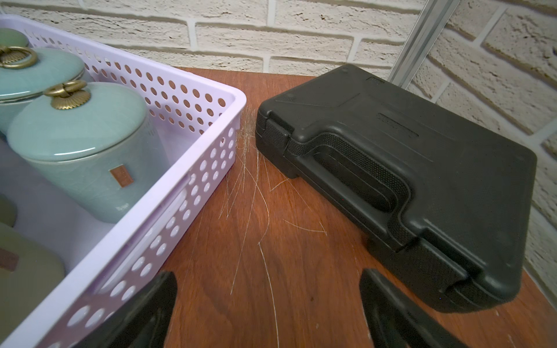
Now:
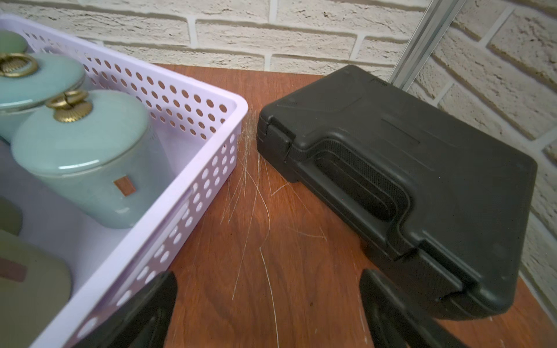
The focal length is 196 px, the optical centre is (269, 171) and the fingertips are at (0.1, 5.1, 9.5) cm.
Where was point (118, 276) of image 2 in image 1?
[110, 260]
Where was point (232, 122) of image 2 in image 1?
[230, 114]
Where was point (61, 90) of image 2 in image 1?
[59, 81]
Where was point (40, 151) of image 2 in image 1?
[36, 138]
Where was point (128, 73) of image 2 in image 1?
[127, 70]
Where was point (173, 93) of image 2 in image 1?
[172, 89]
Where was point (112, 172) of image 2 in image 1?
[109, 161]
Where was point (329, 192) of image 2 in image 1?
[329, 185]
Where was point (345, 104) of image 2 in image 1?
[343, 99]
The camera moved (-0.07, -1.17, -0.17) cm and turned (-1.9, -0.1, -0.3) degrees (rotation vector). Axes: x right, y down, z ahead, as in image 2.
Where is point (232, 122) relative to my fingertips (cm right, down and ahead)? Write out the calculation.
Same point in image 1: (230, 114)
Lens distortion: small
Corrected for the turn = (230, 114) rotated by (1.9, 0.1, 0.3) degrees = (230, 107)
Parallax in y = 107 − 122 = -15 px
Pixels from centre = 107 − 171 = -64 px
Depth = (focal length × move down − pixels from centre × move ahead) / parallax = (196 × (-1.17) − (-64) × (-0.17)) / (-15) = (-229.32 − 10.88) / (-15) = -240.2 / (-15) = 16.0 cm
Right of the camera ≈ -3.0 cm
Down from the camera ≈ -3.7 cm
From the fingertips = (right, down, depth) − fingertips = (-3.0, -3.7, 16.0) − (0.1, 5.1, 9.5) = (-3.1, -8.8, 6.5) cm
Between the fingers? no
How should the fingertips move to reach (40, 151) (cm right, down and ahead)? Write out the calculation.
Same point in image 1: (36, 138)
Lens distortion: small
Corrected for the turn = (36, 138) rotated by (1.9, 0.1, 0.3) degrees = (36, 130)
Parallax in y = 130 − 151 = -21 px
Pixels from centre = 130 − 171 = -41 px
Depth = (focal length × move down − pixels from centre × move ahead) / parallax = (196 × (-1.17) − (-41) × (-0.17)) / (-21) = (-229.32 − 6.97) / (-21) = -236.29 / (-21) = 11.3 cm
Right of the camera ≈ -13.3 cm
Down from the camera ≈ -1.0 cm
From the fingertips = (right, down, depth) − fingertips = (-13.3, -1.0, 11.3) − (0.1, 5.1, 9.5) = (-13.4, -6.1, 1.8) cm
Between the fingers? no
